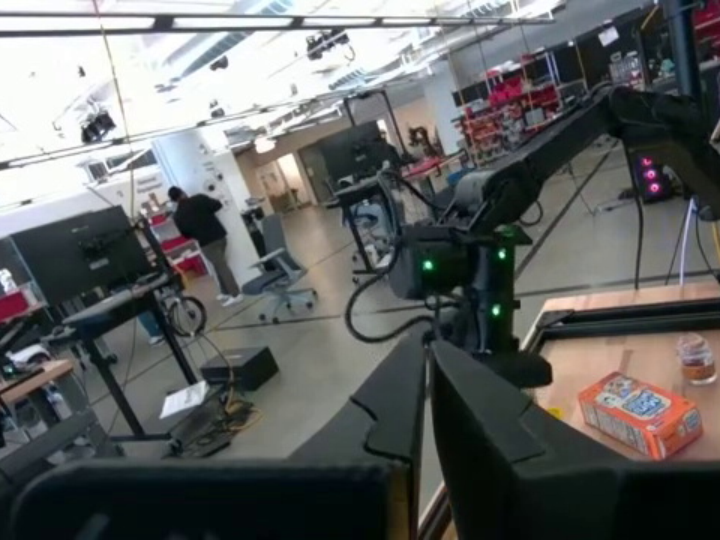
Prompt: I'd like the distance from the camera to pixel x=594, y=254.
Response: 288.1 cm, roughly.

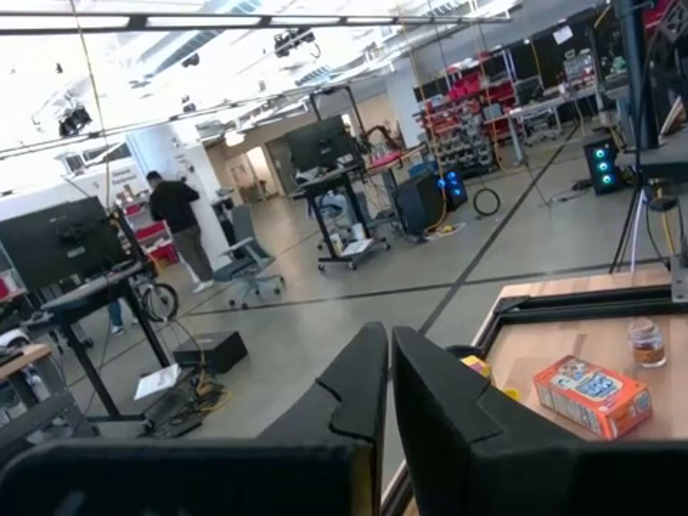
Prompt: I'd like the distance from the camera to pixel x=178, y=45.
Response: 450.2 cm, roughly.

